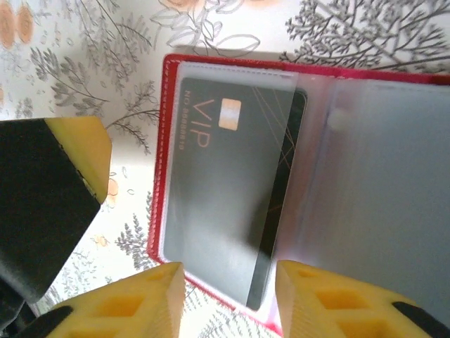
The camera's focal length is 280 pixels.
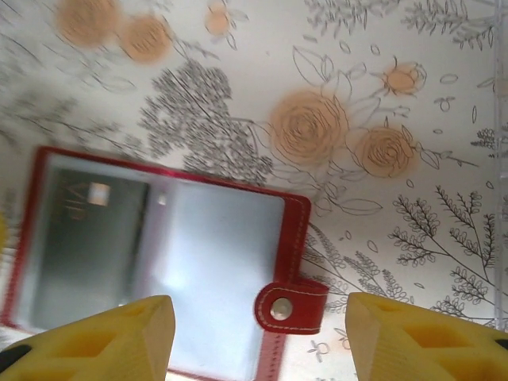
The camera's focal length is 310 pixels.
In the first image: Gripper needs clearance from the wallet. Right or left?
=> left
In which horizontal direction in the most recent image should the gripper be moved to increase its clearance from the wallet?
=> right
